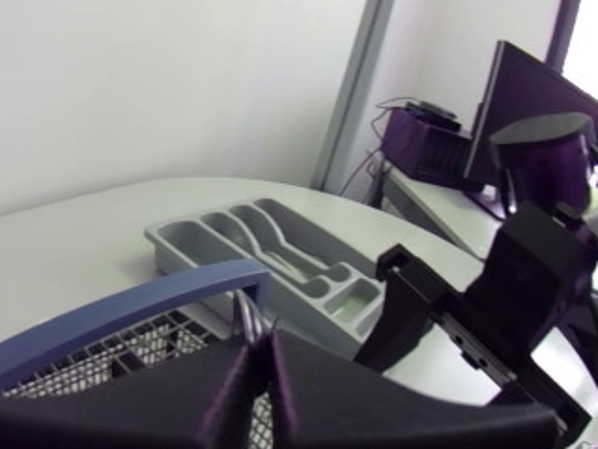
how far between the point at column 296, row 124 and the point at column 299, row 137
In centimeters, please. 6.2
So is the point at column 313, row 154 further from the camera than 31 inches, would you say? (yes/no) Yes
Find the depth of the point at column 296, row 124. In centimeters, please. 125.2
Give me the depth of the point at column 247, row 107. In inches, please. 40.3
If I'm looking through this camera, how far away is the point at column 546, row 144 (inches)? 9.0
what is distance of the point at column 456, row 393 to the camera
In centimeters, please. 50.9
